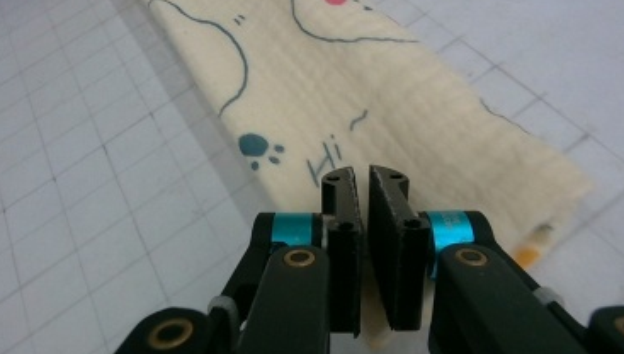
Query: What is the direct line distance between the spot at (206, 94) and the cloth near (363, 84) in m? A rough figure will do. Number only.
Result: 0.07
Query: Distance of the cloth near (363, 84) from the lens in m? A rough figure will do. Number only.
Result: 0.12
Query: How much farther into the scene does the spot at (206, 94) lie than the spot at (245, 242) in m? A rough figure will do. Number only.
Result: 0.03
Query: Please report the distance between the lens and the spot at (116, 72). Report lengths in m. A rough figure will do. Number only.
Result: 0.18
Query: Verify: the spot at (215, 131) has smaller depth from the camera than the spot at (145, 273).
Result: No
